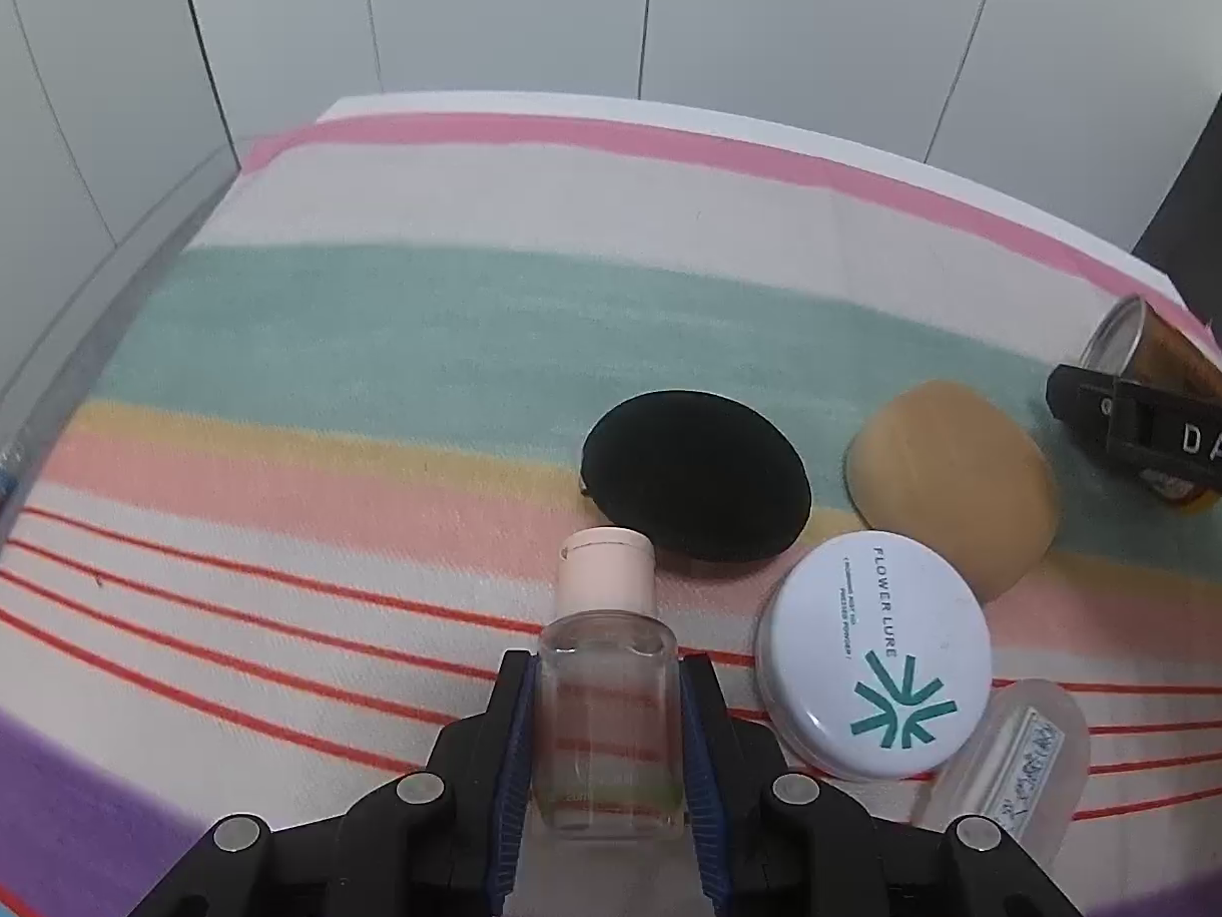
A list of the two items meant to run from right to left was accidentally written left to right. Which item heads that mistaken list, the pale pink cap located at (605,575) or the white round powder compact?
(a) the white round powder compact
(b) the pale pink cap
b

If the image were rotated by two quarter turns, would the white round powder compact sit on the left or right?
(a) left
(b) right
a

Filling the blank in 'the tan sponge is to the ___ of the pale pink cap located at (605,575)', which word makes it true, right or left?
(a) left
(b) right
b

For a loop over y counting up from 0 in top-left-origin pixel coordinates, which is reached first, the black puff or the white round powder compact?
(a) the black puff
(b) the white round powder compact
a

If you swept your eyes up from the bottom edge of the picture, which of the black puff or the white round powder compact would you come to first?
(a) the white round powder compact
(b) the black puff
a

